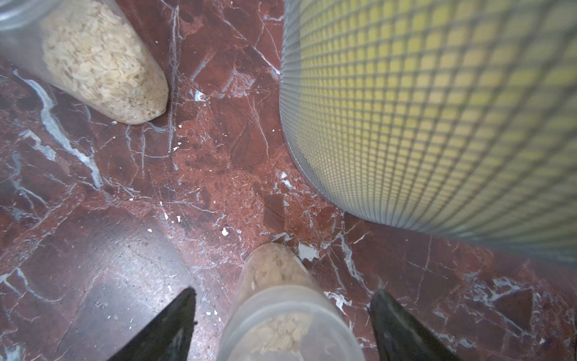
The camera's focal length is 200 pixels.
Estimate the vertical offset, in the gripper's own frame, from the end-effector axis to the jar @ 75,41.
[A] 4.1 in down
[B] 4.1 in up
[B]
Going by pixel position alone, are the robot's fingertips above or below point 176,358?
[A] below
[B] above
[B]
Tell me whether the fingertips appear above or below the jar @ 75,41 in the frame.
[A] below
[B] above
[A]
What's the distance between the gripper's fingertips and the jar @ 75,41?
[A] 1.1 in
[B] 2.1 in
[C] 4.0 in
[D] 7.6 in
[D]
